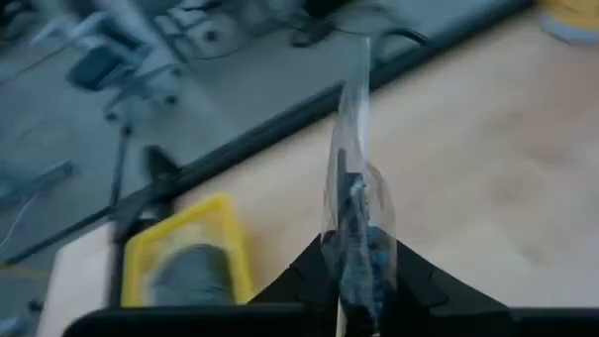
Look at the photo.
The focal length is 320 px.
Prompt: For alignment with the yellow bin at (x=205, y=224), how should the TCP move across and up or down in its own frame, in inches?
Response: Move the gripper 4.8 inches left and 3.6 inches down.

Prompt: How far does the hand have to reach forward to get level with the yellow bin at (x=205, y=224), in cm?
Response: About 18.5 centimeters, forward only.

